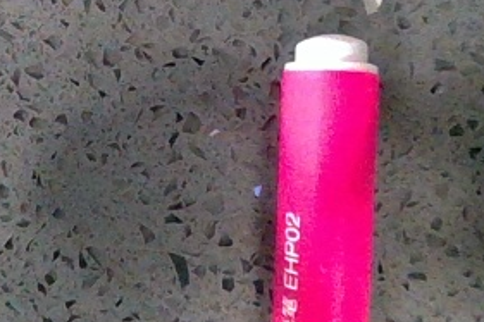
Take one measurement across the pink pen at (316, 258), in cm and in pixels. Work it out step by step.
Physical size ~ 1.4 cm
Endpoints: (275, 257), (370, 260)
Size in the image = sqrt((370 - 275)**2 + (260 - 257)**2) = 95 px
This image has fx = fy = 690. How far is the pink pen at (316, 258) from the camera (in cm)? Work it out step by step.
Depth = focal length * physical size / size in the image = 690 * 1.4 / 95 = 10.2 cm
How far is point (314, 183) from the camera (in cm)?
10.2
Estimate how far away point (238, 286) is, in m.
0.113
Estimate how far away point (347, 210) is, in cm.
10.1
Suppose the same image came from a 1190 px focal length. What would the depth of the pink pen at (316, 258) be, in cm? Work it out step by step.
Depth = focal length * physical size / size in the image = 1190 * 1.4 / 95 = 17.5 cm
